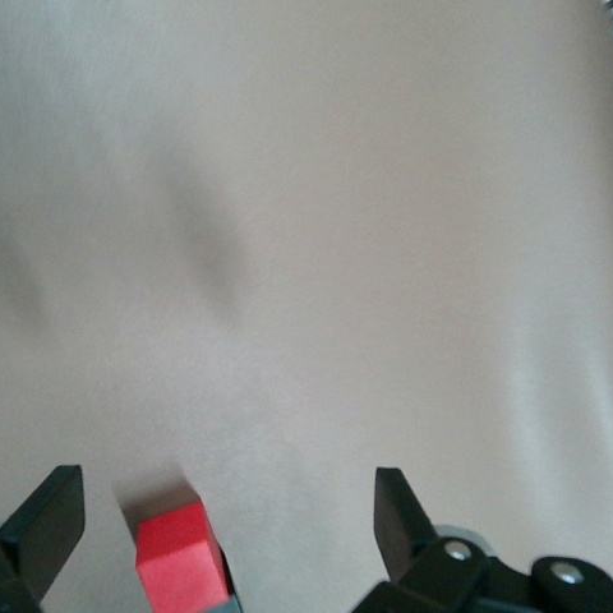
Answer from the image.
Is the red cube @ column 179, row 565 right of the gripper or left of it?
My answer: left.
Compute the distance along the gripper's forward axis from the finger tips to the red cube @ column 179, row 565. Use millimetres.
56 millimetres or so.
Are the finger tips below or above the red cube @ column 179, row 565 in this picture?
The finger tips appear above the red cube @ column 179, row 565 in the picture.
